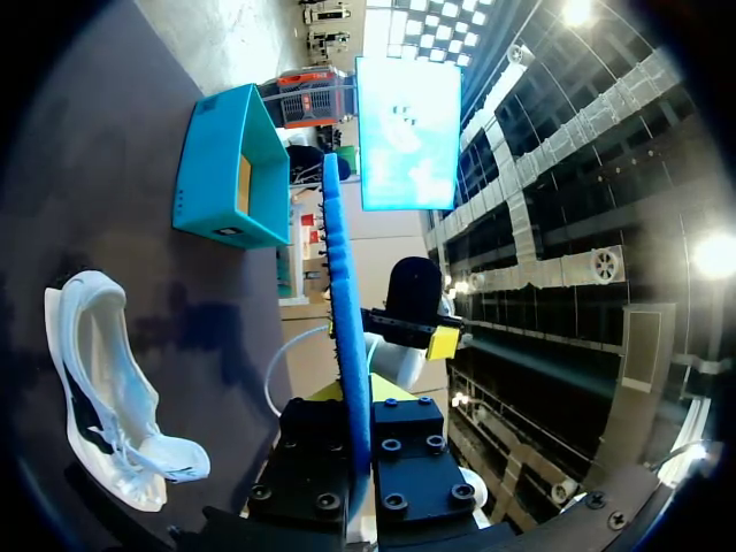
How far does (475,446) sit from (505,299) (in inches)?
178.42

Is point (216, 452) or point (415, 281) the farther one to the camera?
point (216, 452)

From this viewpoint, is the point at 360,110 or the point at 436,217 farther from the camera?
the point at 436,217

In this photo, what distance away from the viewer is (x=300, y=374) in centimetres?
210.1

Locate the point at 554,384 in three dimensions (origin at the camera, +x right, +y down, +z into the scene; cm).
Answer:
(388.4, 211.1, 352.7)

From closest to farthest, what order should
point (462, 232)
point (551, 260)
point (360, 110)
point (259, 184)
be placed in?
point (259, 184) < point (360, 110) < point (551, 260) < point (462, 232)

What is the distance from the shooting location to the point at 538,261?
417.1 cm

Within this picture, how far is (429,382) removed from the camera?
2109mm

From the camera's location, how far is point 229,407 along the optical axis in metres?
0.451

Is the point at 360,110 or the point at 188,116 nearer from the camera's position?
the point at 188,116

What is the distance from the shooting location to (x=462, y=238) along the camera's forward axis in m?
6.910

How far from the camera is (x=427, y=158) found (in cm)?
138.0

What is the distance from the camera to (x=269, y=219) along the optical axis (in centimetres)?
68.7

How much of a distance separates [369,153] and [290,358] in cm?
184.9

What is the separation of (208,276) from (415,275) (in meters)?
0.437

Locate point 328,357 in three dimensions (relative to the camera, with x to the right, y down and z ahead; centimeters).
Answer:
(-34.4, 69.7, 216.1)

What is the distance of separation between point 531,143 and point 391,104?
462.9cm

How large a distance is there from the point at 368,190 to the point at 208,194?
1285 mm

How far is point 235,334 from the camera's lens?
1.834ft

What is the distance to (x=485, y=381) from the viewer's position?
5.749 metres

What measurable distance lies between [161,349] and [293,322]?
199.1cm

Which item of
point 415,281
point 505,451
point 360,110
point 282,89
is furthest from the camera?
point 505,451

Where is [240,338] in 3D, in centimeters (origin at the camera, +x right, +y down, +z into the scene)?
(-33.9, 15.5, 58.9)
